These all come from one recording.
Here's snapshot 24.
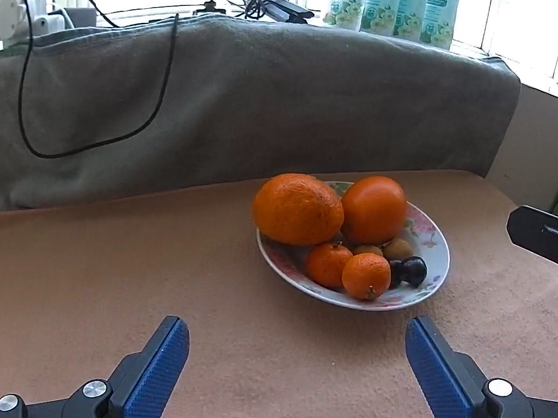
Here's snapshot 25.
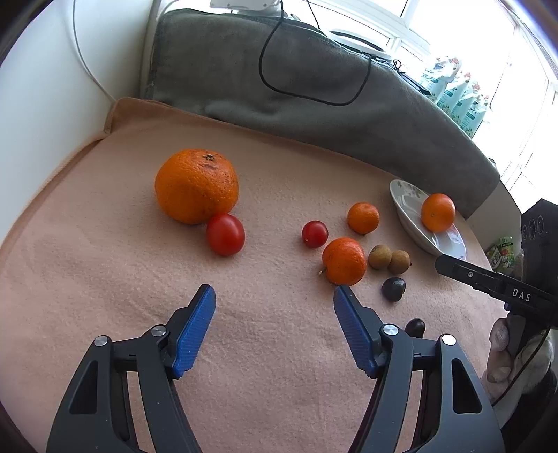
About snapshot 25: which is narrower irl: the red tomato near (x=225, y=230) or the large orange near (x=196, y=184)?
The red tomato
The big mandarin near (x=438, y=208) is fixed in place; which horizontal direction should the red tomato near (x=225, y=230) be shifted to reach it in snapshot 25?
Right
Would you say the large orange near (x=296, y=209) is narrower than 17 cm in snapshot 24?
Yep
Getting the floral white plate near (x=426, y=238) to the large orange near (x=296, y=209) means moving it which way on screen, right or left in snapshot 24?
Left
